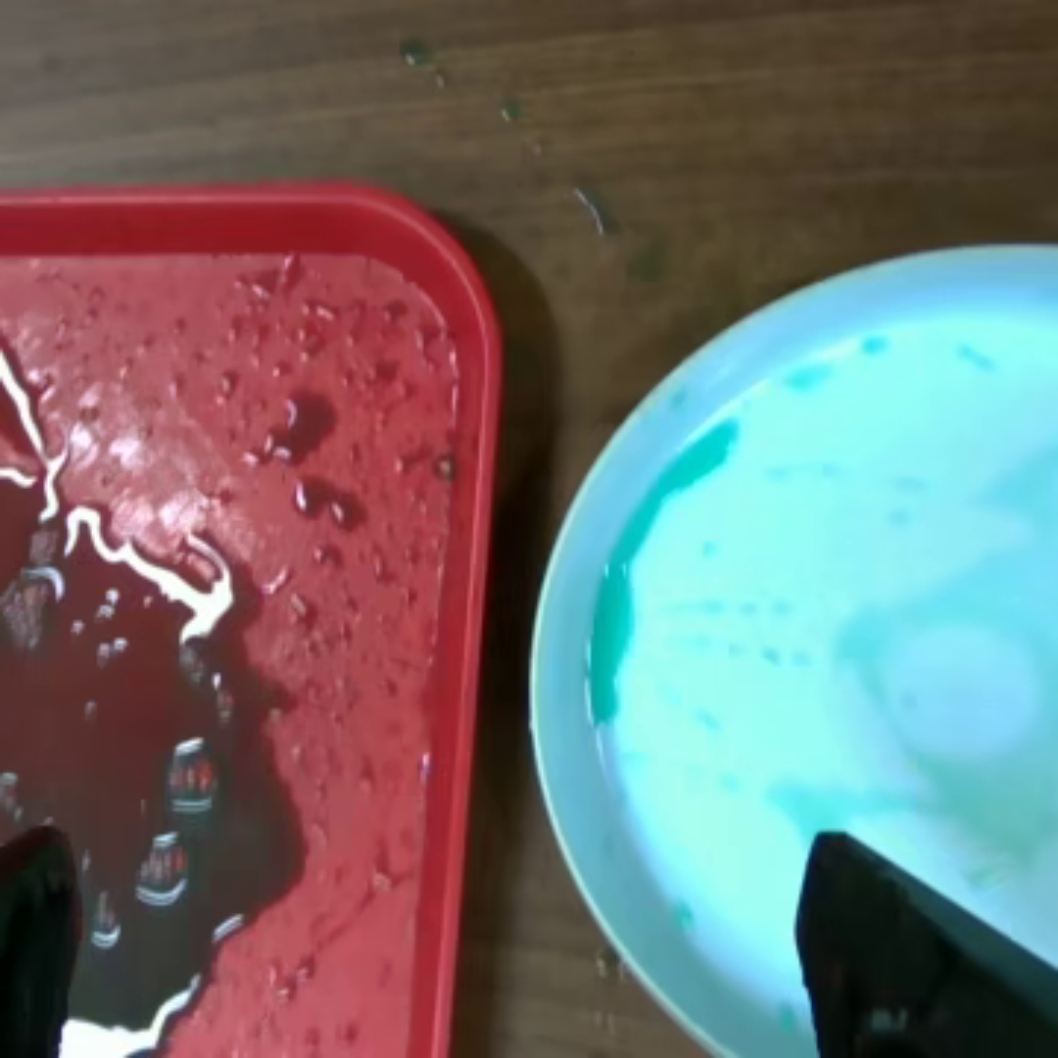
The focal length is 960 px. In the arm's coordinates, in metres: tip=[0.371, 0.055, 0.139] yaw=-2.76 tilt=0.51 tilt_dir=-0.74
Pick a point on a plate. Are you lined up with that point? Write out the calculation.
Plate: at (965, 601)
Where the gripper would land: (571, 689)
Gap right in the picture: about 0.086 m
Gap up in the picture: about 0.021 m
Picture right, in the arm's axes = (cos(yaw), sin(yaw)) = (cos(-2.76), sin(-2.76)) = (-0.928, -0.372)
Picture up, in the arm's axes = (-sin(yaw), cos(yaw)) = (0.372, -0.928)
Move = gap right * picture right + gap up * picture up = 0.086 * (-0.928, -0.372) + 0.021 * (0.372, -0.928) = (-0.072, -0.051) m
Goal = tip + move = (0.371, 0.055) + (-0.072, -0.051) = (0.299, 0.004) m
Length of the move = sqrt((-0.072)^2 + (-0.051)^2) = 0.088 m
Lined up (within 0.02 m)? 0.088 >= 0.02, so no
